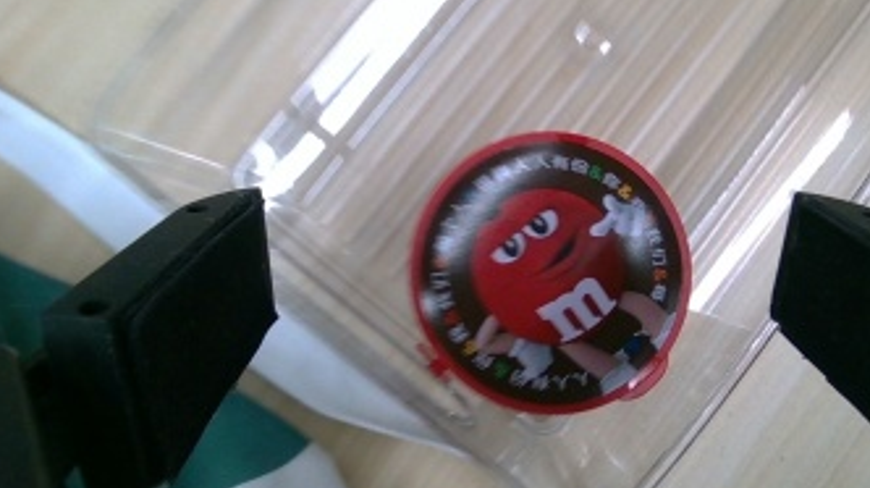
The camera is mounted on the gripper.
1. Give your best guess for how wide the round red candy tin at (554, 255) is. Answer in a sentence.
I'd say 61 millimeters.
2. Could you estimate how far the round red candy tin at (554, 255) is from the camera? Answer in a sentence.
The camera is 127 millimeters from the round red candy tin at (554, 255).
